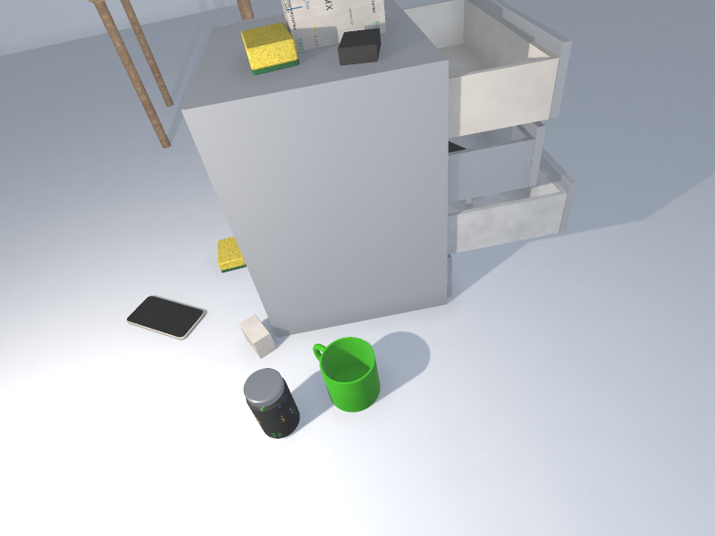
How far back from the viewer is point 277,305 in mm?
756

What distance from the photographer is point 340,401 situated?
0.67m

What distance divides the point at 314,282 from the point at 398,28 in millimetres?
406

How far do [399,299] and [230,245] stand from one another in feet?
1.41

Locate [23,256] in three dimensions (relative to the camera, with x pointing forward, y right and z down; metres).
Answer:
(1.116, -0.846, -0.028)

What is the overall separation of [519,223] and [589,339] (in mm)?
221

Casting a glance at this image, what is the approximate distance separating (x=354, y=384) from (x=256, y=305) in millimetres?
330

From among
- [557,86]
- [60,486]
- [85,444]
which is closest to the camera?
[557,86]

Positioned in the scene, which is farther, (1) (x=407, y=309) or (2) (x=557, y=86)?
(1) (x=407, y=309)

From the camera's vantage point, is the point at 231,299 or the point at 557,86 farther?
the point at 231,299

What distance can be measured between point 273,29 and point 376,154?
225mm

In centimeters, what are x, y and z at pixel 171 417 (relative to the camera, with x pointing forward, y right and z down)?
(72.0, -30.5, 24.5)

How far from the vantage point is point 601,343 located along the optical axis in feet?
2.34

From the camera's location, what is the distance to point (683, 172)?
1005 millimetres

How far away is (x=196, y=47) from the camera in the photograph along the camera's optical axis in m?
2.32

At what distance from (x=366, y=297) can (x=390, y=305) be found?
0.05m

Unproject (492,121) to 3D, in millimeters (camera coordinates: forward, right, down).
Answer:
(595, 183, -197)

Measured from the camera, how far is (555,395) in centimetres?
66.0

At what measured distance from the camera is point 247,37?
23.19 inches

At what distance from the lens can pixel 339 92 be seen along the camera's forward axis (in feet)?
1.73

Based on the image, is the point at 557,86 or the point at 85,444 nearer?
the point at 557,86

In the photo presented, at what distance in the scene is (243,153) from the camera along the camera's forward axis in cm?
56.3

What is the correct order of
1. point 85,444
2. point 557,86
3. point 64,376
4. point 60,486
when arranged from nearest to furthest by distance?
point 557,86 < point 60,486 < point 85,444 < point 64,376
